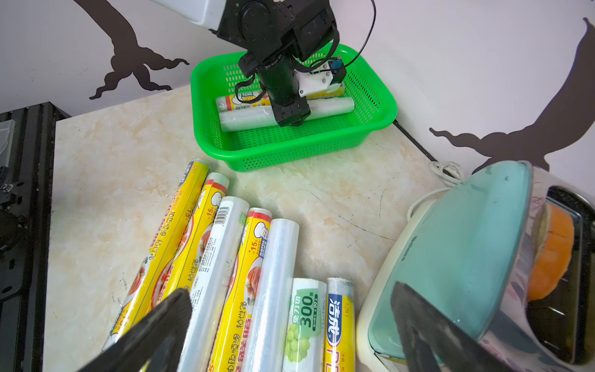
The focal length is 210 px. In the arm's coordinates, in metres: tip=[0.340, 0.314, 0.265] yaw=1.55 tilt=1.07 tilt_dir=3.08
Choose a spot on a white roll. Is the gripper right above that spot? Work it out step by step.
White roll: pixel (263, 357)
Going straight down, the gripper lands at: (278, 321)
Gap right in the picture ≈ -0.016 m
Gap up in the picture ≈ -0.033 m
Picture right, in the arm's axes = (cos(yaw), sin(yaw)) = (cos(1.55), sin(1.55)) = (0.021, 1.000)
Picture up, in the arm's axes = (-sin(yaw), cos(yaw)) = (-1.000, 0.021)
Move = gap right · picture right + gap up · picture up = -0.016 · (0.021, 1.000) + (-0.033) · (-1.000, 0.021) = (0.033, -0.017) m
Target = tip + move = (0.340, 0.314) + (0.033, -0.017) = (0.373, 0.297) m
Distance to move = √(0.033² + (-0.017)²) = 0.037 m
Lined up (within 0.02 m)? 0.037 ≥ 0.02, so no
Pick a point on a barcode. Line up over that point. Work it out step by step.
Barcode: pixel (222, 213)
Going straight down, the gripper lands at: (278, 321)
Gap right in the picture ≈ -0.095 m
Gap up in the picture ≈ 0.131 m
Picture right, in the arm's axes = (cos(yaw), sin(yaw)) = (cos(1.55), sin(1.55)) = (0.021, 1.000)
Picture up, in the arm's axes = (-sin(yaw), cos(yaw)) = (-1.000, 0.021)
Move = gap right · picture right + gap up · picture up = -0.095 · (0.021, 1.000) + 0.131 · (-1.000, 0.021) = (-0.133, -0.092) m
Target = tip + move = (0.340, 0.314) + (-0.133, -0.092) = (0.207, 0.222) m
Distance to move = √((-0.133)² + (-0.092)²) = 0.162 m
Lined up before moving (within 0.02 m)? 0.162 ≥ 0.02, so no
